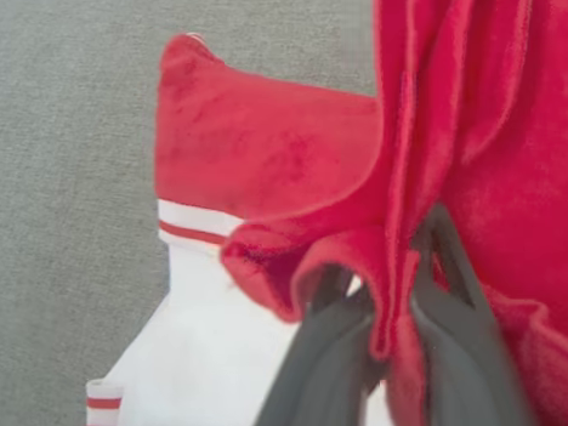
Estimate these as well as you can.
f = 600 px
How far does pixel column 34, row 81 lie from the point of view of this shot, in cm? -> 34.9
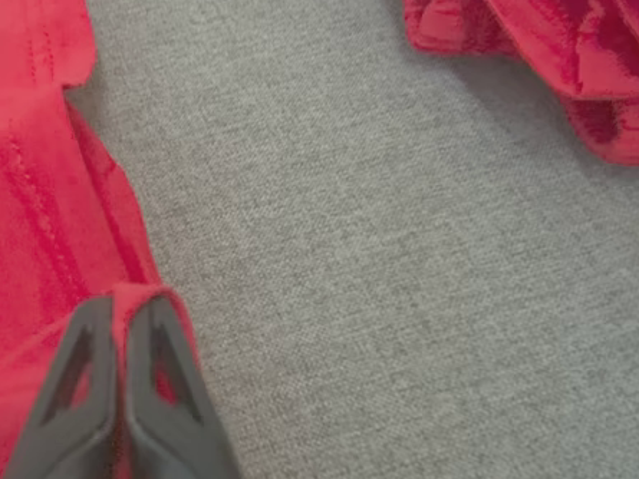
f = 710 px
How far does pixel column 411, row 79 lie from the point of view of this shot, in cm? -> 20.3
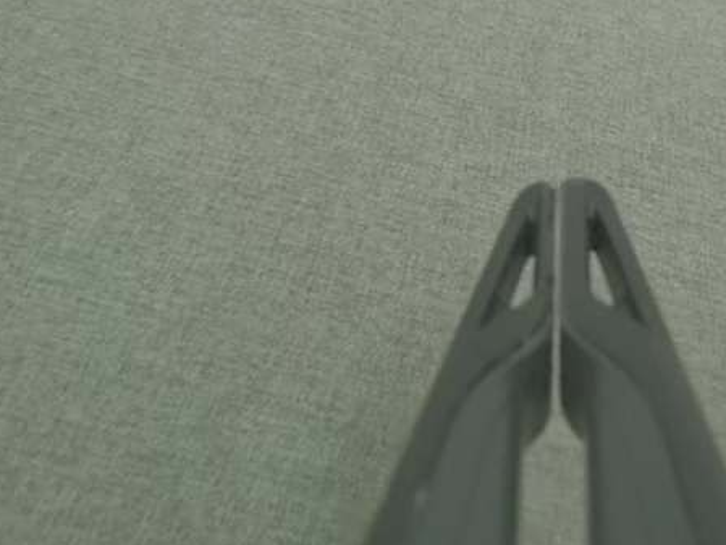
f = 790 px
How far does pixel column 97, row 241 lie from the point of view of this shot, in cm? -> 18.9
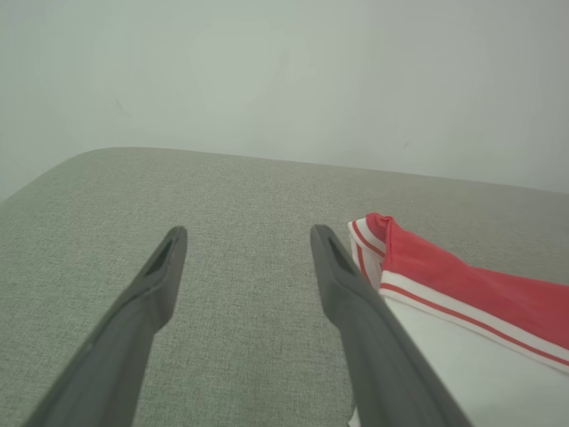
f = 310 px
How far does pixel column 491, row 78 lie from the point of view of this shot, in cm? -> 59.5
